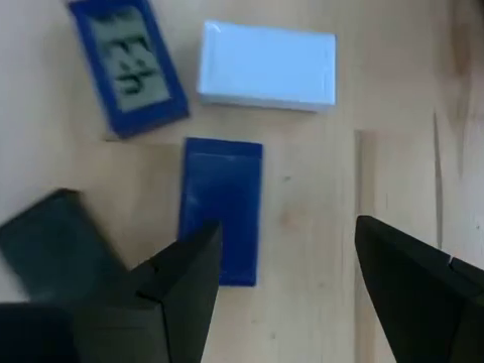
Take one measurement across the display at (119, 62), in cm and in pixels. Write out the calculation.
True size ≈ 3.3 cm
Endpoints: (92, 72), (164, 47)
Apparent size = √((164 - 92)² + (72 - 47)²) = 76 px
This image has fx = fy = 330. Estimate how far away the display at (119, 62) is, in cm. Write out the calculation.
Depth = focal length × true size / apparent size = 330 × 3.3 / 76 = 14.3 cm
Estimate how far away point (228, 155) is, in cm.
14.1
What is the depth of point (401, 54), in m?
0.175
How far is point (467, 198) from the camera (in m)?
0.171
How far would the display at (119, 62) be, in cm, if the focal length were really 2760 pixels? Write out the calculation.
Depth = focal length × true size / apparent size = 2760 × 3.3 / 76 = 119.8 cm
